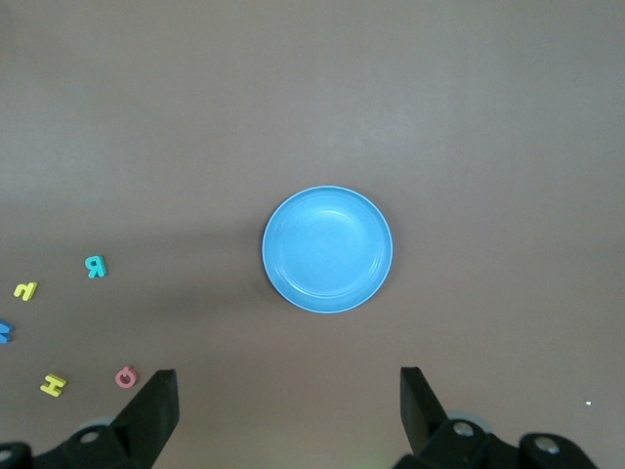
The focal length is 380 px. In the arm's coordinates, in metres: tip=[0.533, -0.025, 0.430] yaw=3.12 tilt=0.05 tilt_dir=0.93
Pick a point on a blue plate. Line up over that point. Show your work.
Blue plate: pixel (326, 241)
Where the gripper would land: (313, 230)
Error right in the picture ≈ 0.020 m
Error up in the picture ≈ -0.018 m
Picture right, in the arm's axes = (cos(yaw), sin(yaw)) = (cos(3.12), sin(3.12)) = (-1.000, 0.022)
Picture up, in the arm's axes = (-sin(yaw), cos(yaw)) = (-0.022, -1.000)
Move = error right * picture right + error up * picture up = 0.020 * (-1.000, 0.022) + (-0.018) * (-0.022, -1.000) = (-0.020, 0.018) m
New position = tip + move = (0.533, -0.025) + (-0.020, 0.018) = (0.513, -0.007) m
Length of the move = sqrt((-0.020)^2 + 0.018^2) = 0.027 m
Lined up already (within 0.02 m)? 0.027 >= 0.02, so no
